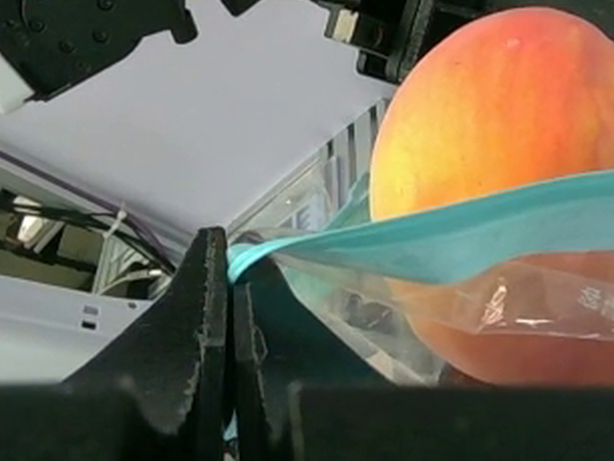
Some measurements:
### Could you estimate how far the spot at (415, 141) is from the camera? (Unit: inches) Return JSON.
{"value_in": 6.1}

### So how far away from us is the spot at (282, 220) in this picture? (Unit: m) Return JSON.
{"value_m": 0.775}

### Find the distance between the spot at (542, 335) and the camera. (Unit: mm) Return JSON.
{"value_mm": 143}

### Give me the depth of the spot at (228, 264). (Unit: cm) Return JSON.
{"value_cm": 12.4}

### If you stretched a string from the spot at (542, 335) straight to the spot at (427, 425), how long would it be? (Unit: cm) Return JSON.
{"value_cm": 11.3}

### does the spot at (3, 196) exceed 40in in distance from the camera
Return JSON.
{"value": false}

